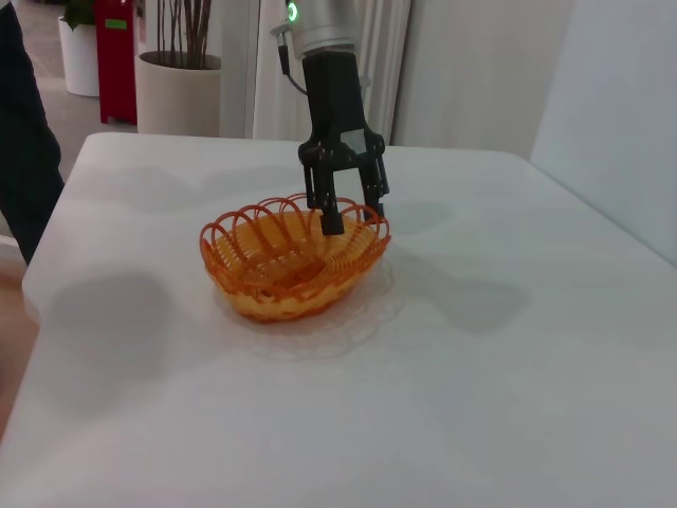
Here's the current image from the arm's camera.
- How far into the scene is the surface at <299, 429>, counting from the camera? No need to be exact. Write numbers in words.
- thirty-seven centimetres
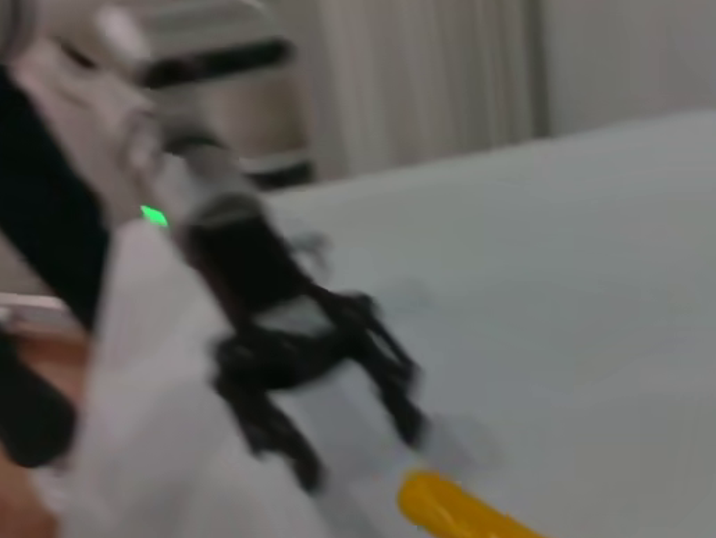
- How far into the scene is the surface at <606, 373>, counting from the camera? No need to be exact. Write numbers in words.
- fifty-two centimetres
